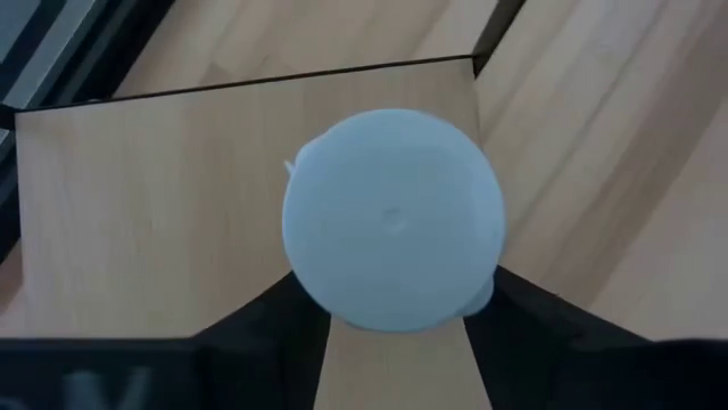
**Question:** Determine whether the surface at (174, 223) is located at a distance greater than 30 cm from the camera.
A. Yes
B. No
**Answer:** B

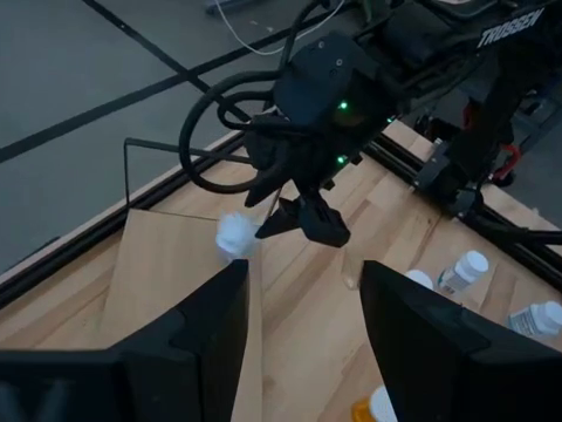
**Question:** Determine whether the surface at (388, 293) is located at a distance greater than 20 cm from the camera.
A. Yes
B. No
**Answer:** B

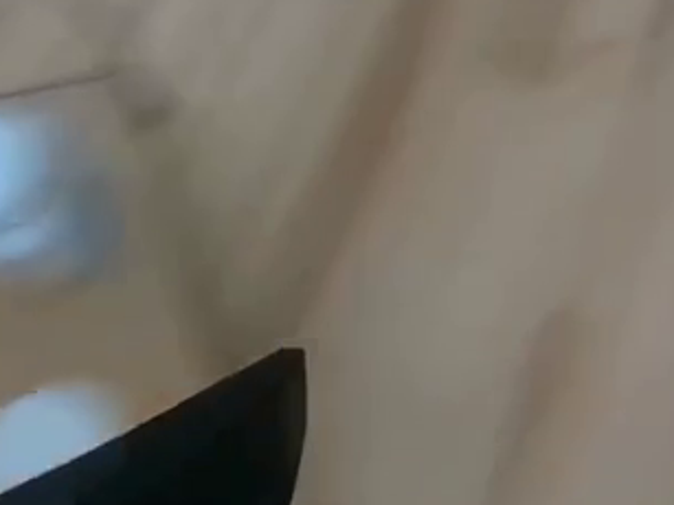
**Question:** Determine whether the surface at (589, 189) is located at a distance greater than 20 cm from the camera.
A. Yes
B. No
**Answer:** A

